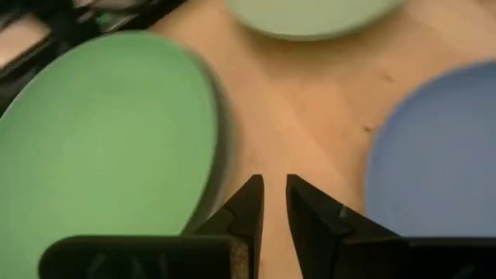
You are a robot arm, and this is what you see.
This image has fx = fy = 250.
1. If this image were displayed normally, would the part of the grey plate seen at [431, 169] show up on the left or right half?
right
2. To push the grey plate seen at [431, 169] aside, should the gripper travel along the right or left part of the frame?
right
